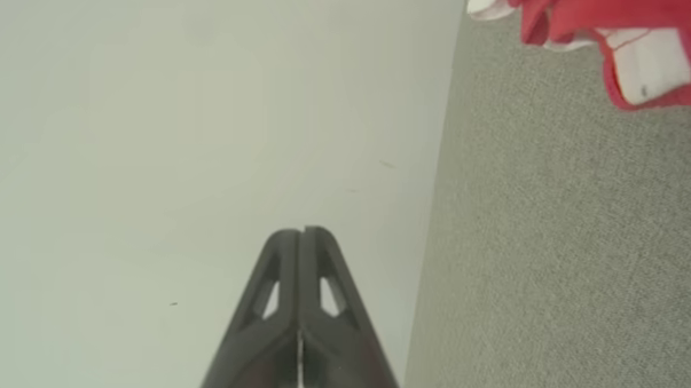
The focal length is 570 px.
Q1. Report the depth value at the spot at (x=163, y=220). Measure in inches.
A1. The distance between the lens and the spot at (x=163, y=220) is 24.4in.

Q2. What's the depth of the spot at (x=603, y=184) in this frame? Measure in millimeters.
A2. The camera sees the spot at (x=603, y=184) at a depth of 241mm.

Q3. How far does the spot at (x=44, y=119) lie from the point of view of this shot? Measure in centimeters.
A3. The spot at (x=44, y=119) lies at roughly 57.6cm from the camera.

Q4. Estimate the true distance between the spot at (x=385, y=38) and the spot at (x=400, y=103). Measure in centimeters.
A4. The distance from the spot at (x=385, y=38) to the spot at (x=400, y=103) is 6.7cm.

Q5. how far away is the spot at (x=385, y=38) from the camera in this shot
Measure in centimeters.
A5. The distance between the lens and the spot at (x=385, y=38) is 57.4cm.

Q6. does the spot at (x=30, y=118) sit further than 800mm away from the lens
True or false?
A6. False

